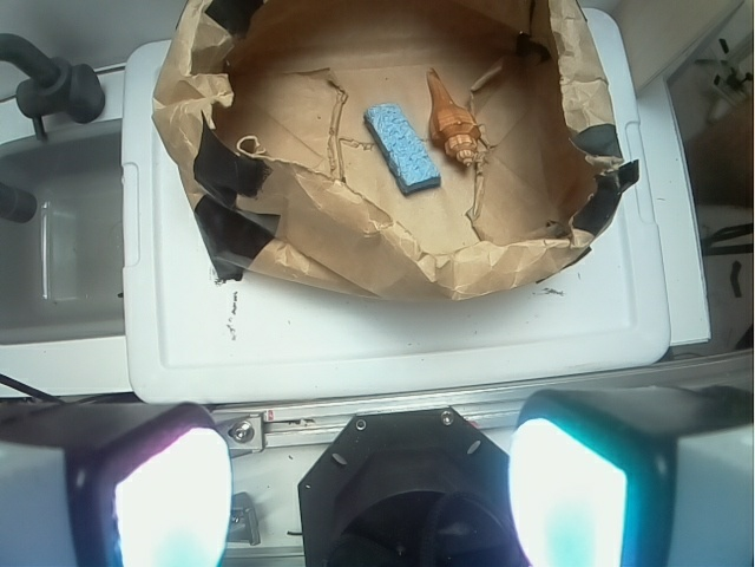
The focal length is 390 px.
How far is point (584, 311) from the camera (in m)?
0.30
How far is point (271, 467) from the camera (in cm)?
30.7
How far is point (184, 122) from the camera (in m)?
0.20
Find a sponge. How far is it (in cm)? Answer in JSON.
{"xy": [401, 147], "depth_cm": 29.0}
